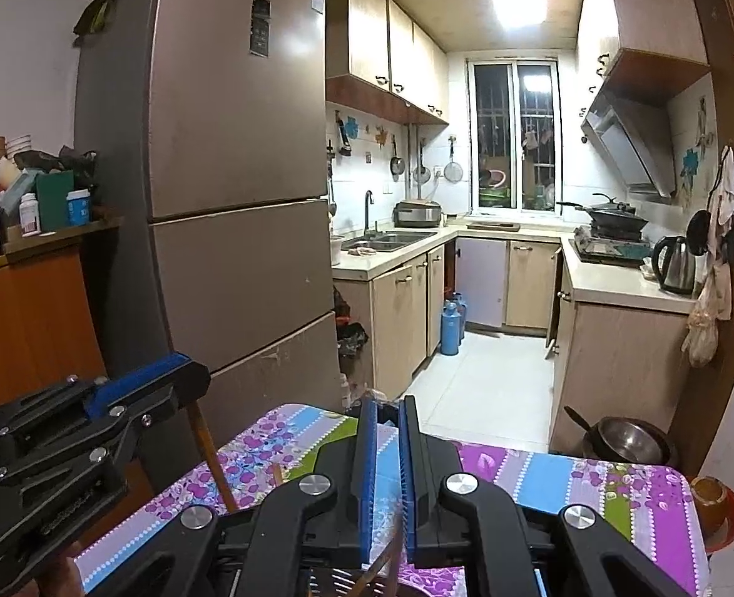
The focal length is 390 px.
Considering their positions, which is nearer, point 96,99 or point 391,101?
point 96,99

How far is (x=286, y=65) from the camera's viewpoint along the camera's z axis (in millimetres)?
847

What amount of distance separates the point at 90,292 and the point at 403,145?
268.7 centimetres

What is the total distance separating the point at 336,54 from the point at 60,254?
144.6 centimetres

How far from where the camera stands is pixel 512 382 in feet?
6.969

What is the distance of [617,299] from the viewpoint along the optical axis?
113.5 centimetres

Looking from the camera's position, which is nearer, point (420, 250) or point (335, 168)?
point (420, 250)

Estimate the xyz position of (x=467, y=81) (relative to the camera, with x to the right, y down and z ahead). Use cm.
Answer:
(82.7, -184.4, 282.3)

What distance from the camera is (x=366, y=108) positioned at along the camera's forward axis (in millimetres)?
2292

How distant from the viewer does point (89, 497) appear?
0.085 meters

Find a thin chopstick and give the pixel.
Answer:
(394, 560)

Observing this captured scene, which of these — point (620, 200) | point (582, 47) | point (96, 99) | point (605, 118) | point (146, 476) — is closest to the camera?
point (96, 99)

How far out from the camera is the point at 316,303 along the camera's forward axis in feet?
3.629

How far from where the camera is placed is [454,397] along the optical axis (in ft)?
6.685

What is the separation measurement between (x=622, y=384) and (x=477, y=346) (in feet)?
4.876

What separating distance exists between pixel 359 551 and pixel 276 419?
26.77 inches

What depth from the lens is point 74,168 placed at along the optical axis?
0.674 meters

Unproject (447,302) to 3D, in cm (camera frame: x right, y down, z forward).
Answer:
(56.1, 2.6, 267.1)
